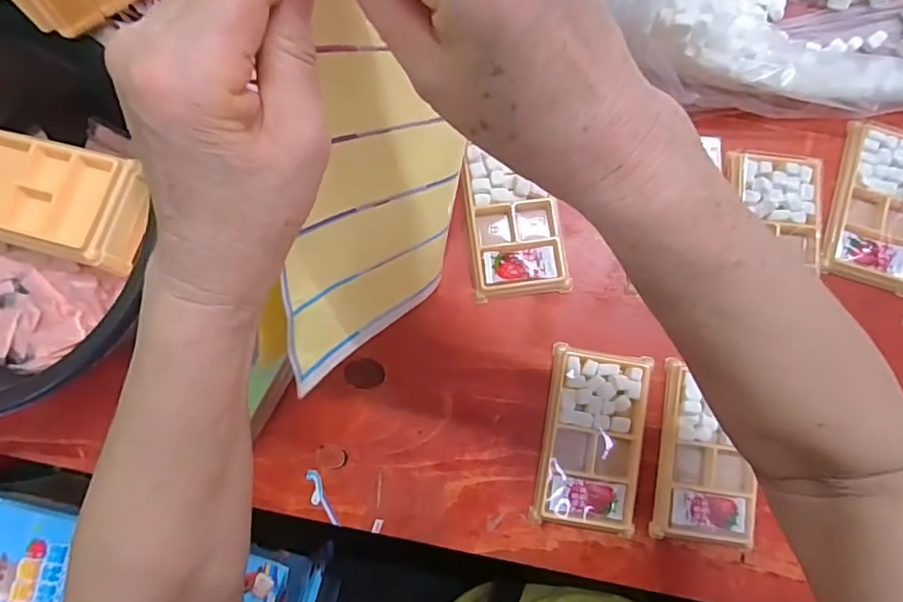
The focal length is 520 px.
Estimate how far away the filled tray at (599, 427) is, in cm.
41.0
